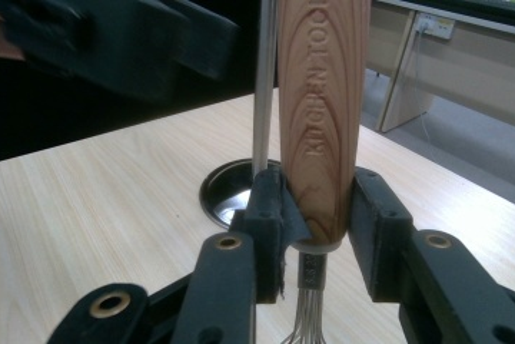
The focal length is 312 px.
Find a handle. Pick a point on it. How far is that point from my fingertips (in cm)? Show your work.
Where the fingertips would meet: at (311, 190), depth ≈ 11.2 cm
Handle: at (320, 107), depth ≈ 7.3 cm
Forward = object depth − fingertip depth = 7.3 − 11.2 = -3.9 cm
Right of the fingertips ≈ -0.1 cm
Down from the fingertips ≈ -2.1 cm
Distance = √(forward² + right² + down²) = √((-3.9)² + (-0.1)² + (-2.1)²) = 4.4 cm
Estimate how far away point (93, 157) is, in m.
0.44
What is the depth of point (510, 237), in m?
0.39
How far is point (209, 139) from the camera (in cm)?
49.8
